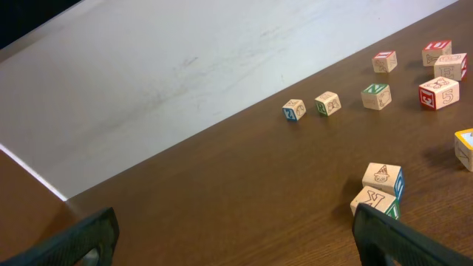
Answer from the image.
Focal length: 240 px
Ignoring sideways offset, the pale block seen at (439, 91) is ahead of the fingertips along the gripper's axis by 237 millimetres.
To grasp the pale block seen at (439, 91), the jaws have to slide right.
